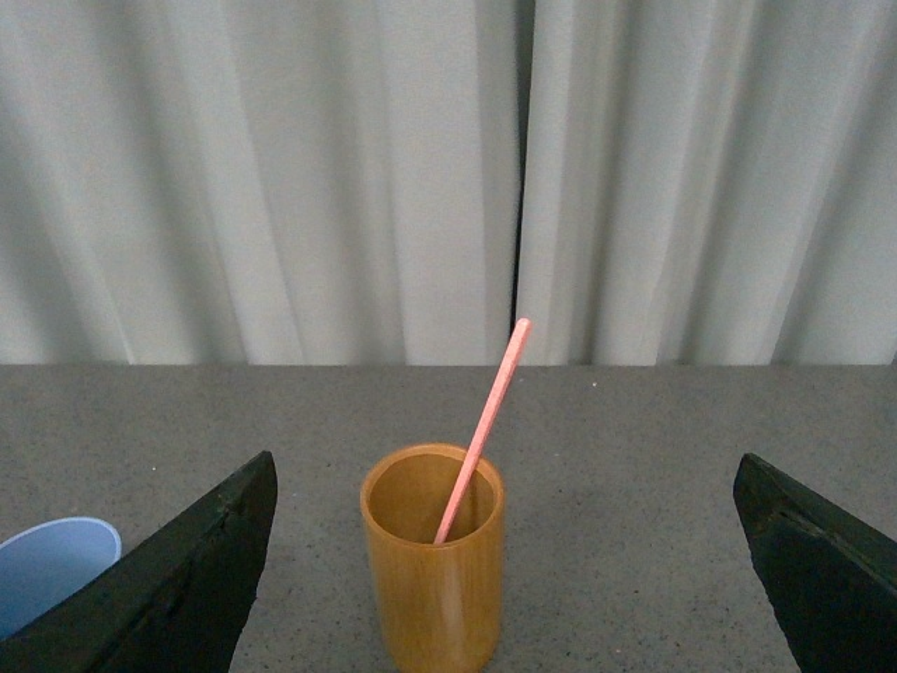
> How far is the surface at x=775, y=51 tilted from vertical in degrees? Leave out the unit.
9
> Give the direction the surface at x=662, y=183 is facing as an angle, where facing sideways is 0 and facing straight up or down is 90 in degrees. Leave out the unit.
2
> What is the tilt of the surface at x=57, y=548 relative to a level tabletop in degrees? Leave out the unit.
71
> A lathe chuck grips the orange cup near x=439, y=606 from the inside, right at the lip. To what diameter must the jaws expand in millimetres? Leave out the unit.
68
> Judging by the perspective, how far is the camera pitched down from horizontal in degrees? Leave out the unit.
28
